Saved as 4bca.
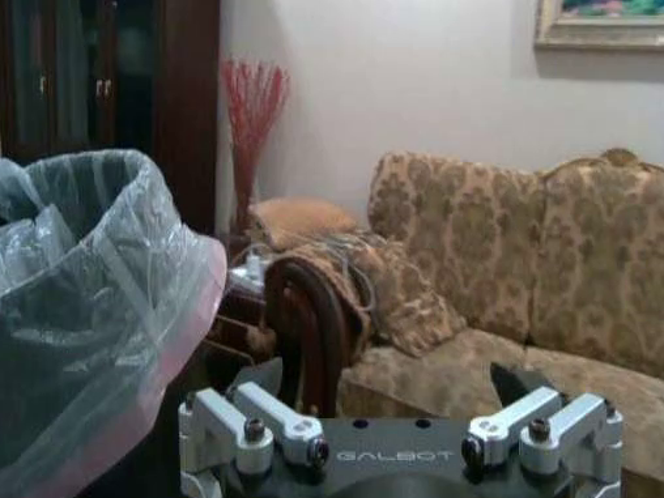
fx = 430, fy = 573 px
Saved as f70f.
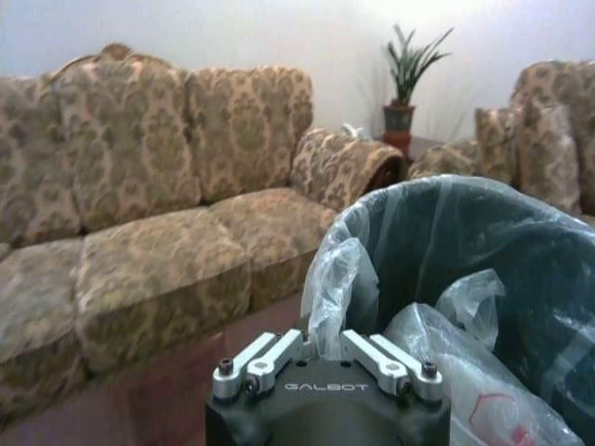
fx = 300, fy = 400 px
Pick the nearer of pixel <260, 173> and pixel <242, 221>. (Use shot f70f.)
Pixel <242, 221>, I think.
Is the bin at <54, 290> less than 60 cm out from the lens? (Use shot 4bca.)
Yes
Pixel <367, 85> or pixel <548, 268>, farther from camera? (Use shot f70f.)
Pixel <367, 85> is further away.
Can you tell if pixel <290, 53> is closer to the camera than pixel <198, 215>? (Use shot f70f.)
No
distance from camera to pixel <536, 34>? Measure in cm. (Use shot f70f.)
232 cm, roughly.
